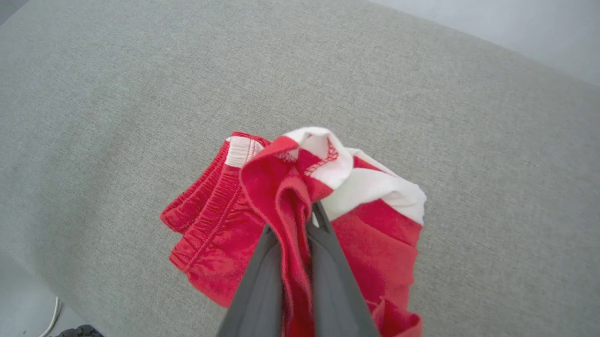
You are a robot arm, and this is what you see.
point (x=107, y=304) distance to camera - 8.1 inches.
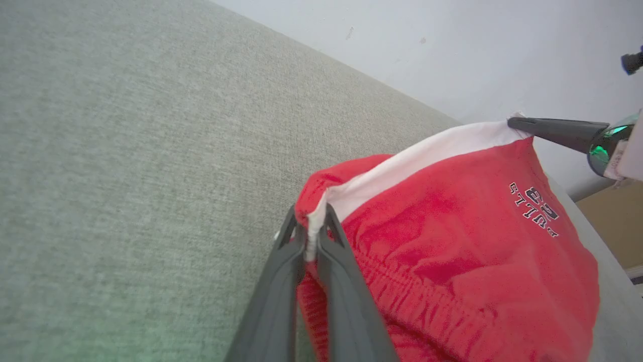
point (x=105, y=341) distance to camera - 2.7 inches.
